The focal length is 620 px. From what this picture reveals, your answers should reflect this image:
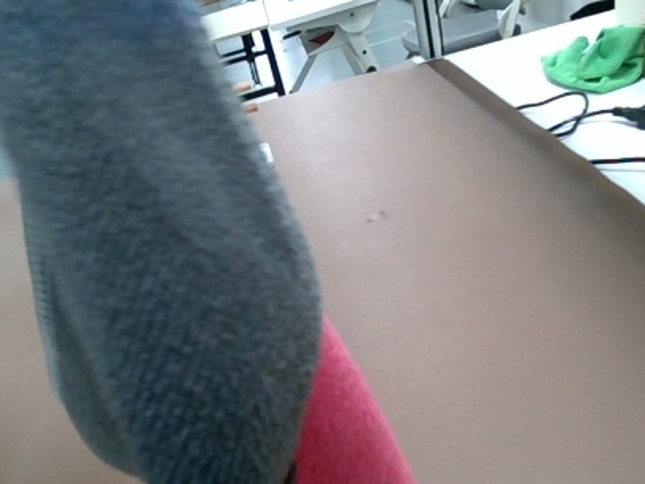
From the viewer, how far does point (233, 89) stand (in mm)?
108

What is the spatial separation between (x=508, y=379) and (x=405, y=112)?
71.1 cm

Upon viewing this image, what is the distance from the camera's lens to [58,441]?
573 millimetres

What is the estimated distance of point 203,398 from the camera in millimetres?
98

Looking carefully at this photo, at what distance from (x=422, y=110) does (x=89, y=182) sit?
3.503ft

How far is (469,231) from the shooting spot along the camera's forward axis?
0.73 meters

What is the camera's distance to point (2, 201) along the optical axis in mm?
1246

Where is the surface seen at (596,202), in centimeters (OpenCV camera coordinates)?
(31.9, -4.5, 72.7)

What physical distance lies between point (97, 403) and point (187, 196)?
0.143ft

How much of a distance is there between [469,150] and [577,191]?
20.7cm

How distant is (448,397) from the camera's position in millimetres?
515

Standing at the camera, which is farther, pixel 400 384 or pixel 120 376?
pixel 400 384

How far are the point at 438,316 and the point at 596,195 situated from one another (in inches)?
11.02

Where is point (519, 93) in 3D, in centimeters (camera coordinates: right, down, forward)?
(34.0, -25.6, 108.3)

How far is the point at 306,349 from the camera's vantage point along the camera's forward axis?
0.11 m

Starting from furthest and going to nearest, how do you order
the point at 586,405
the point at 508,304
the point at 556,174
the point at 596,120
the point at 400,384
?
the point at 596,120
the point at 556,174
the point at 508,304
the point at 400,384
the point at 586,405

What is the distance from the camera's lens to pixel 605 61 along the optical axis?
1061mm

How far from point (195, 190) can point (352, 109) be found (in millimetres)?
1145

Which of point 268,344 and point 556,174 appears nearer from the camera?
point 268,344

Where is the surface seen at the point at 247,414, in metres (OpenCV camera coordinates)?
(-0.013, 0.029, 0.102)

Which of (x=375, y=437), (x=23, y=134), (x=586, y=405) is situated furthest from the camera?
(x=586, y=405)

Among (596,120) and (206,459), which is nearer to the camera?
(206,459)

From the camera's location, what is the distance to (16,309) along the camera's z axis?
2.713 feet
